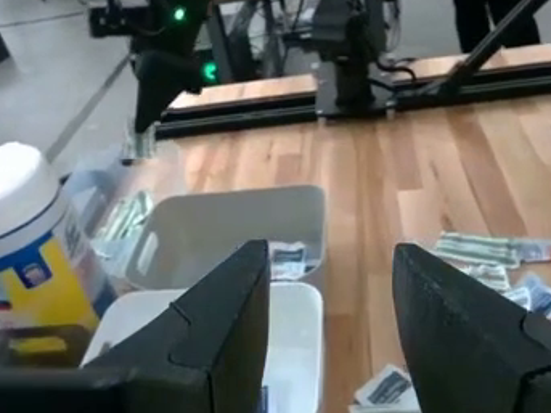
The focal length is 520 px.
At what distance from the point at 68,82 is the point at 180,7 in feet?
11.066

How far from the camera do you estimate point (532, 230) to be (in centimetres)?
55.2

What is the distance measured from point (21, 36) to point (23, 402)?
5388 millimetres

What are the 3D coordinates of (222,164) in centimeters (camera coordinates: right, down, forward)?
(-7.9, -6.3, 78.1)

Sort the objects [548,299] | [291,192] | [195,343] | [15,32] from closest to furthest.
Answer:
[195,343] → [548,299] → [291,192] → [15,32]

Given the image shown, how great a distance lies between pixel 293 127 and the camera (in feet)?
2.713

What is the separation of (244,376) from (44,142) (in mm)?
3094

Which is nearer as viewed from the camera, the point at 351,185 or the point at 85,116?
the point at 351,185

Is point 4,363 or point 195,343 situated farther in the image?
point 4,363

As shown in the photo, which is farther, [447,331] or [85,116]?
[85,116]

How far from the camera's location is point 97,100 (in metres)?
3.215

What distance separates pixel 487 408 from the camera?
6.8cm

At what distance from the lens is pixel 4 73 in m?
3.956

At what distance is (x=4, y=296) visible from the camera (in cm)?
44.6

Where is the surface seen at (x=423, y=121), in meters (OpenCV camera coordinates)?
(0.221, -0.127, 0.765)

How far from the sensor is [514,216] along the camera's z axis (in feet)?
1.888

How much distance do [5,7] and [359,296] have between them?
6.005m

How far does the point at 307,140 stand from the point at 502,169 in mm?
282

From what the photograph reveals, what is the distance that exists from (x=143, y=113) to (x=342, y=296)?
283 millimetres

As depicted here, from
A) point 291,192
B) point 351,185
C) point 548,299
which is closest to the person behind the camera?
point 548,299

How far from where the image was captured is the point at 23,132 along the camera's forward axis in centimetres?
304.4

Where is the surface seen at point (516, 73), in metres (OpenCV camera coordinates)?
(0.377, -0.209, 0.790)

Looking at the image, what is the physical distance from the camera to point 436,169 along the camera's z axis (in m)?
0.671
